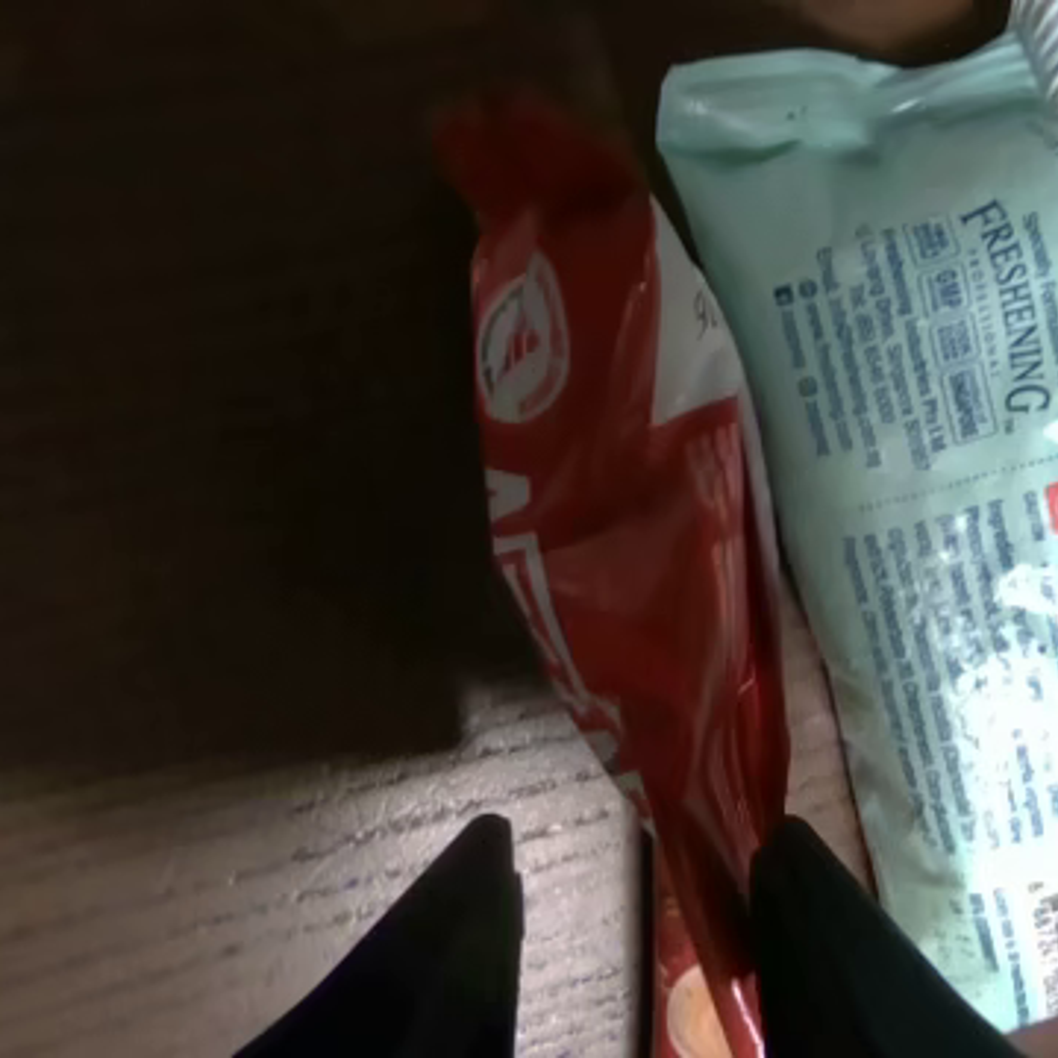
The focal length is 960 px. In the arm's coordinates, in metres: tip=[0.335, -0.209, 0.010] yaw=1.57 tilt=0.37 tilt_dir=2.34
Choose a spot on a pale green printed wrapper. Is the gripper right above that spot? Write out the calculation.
Pale green printed wrapper: pixel (886, 186)
Going straight down, the gripper lands at: (575, 780)
Offset right in the picture ≈ 0.024 m
Offset up in the picture ≈ 0.066 m
Picture right, in the arm's axes = (cos(yaw), sin(yaw)) = (cos(1.57), sin(1.57)) = (0.001, 1.000)
Picture up, in the arm's axes = (-sin(yaw), cos(yaw)) = (-1.000, 0.001)
Move = offset right * picture right + offset up * picture up = 0.024 * (0.001, 1.000) + 0.066 * (-1.000, 0.001) = (-0.066, 0.024) m
Goal = tip + move = (0.335, -0.209) + (-0.066, 0.024) = (0.269, -0.185) m
Length of the move = sqrt((-0.066)^2 + 0.024^2) = 0.070 m
Lined up (within 0.02 m)? 0.070 >= 0.02, so no
